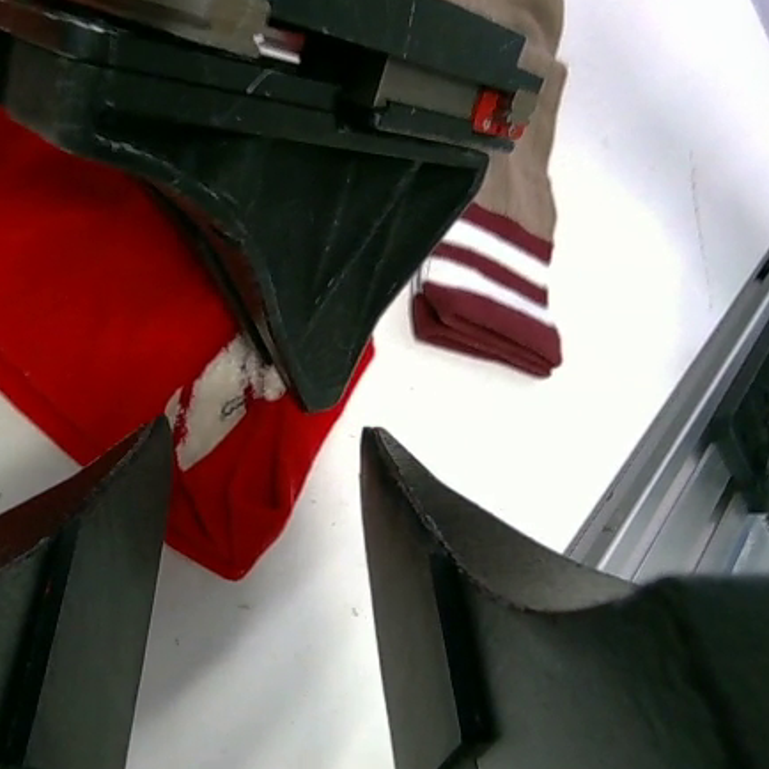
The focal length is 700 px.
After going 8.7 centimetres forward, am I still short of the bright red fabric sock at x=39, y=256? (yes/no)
No
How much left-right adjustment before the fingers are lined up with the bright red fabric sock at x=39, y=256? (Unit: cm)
left by 5.6
